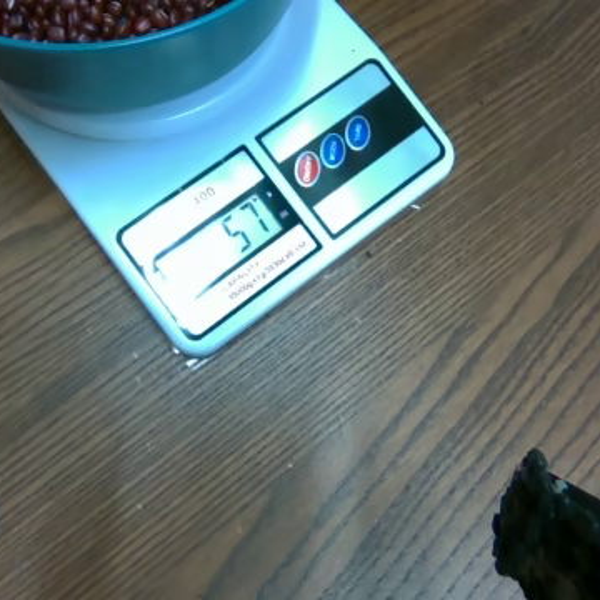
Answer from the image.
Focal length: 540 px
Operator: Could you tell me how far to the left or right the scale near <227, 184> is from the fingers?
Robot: left by 12 mm
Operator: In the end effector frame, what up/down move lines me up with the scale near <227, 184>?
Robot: up by 16 mm
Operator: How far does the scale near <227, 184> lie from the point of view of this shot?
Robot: 228 mm
